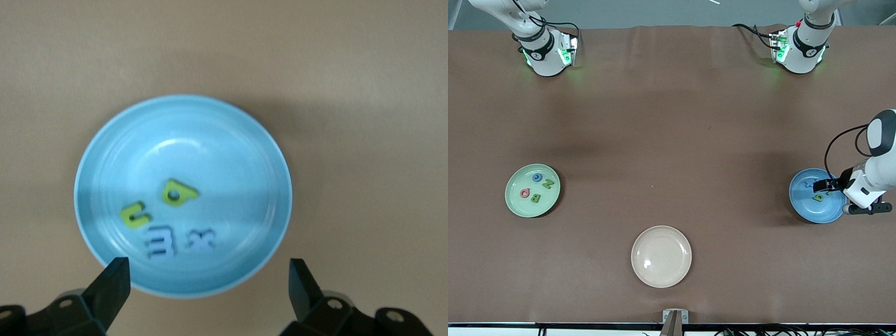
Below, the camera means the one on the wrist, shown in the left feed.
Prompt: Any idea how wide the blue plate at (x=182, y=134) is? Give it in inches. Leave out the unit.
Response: 7.7

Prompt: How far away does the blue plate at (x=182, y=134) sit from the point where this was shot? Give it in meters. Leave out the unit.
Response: 0.254

